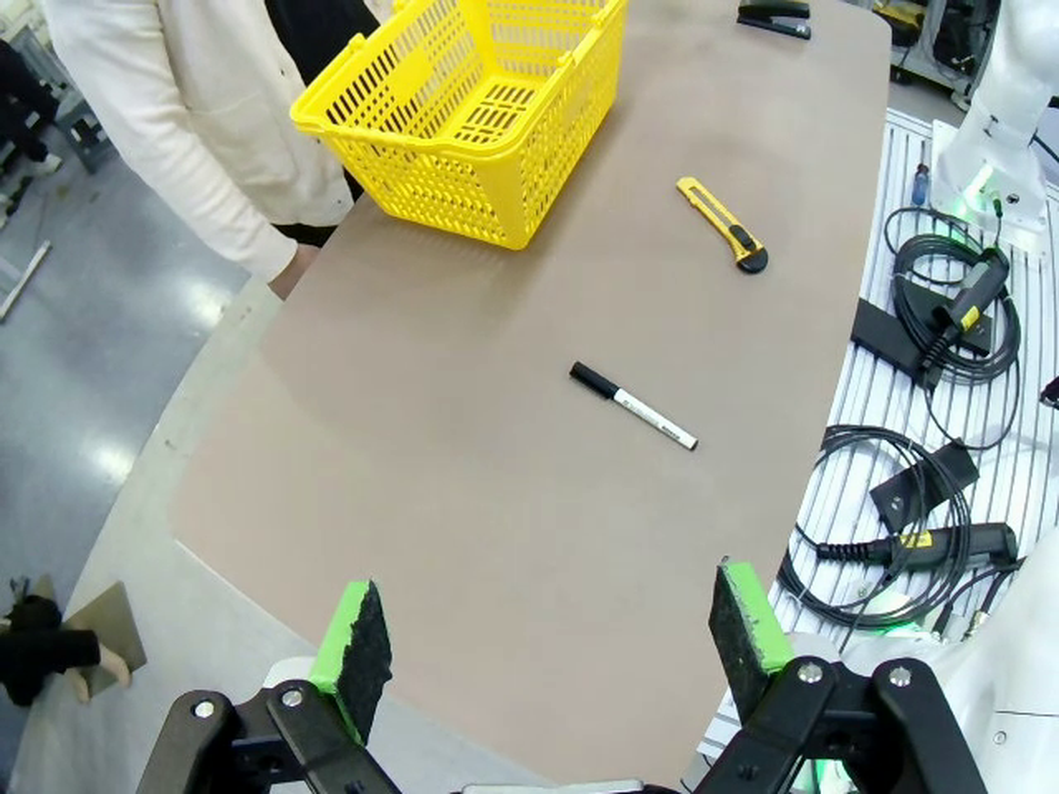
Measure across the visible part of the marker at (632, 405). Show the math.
True span ≈ 13.7 cm
Opposite edges: (572, 367), (696, 446)
Apparent span = sqrt((696 - 572)^2 + (446 - 367)^2) = 147 px
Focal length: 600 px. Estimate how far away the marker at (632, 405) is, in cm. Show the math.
Distance from the camera = focal length * true span / apparent span = 600 * 13.7 / 147 = 55.9 cm
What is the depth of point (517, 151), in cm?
46.1
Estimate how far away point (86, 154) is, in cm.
245.6
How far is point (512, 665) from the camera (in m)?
0.474
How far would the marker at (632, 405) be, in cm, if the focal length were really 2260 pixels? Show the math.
Distance from the camera = focal length * true span / apparent span = 2260 * 13.7 / 147 = 210.6 cm
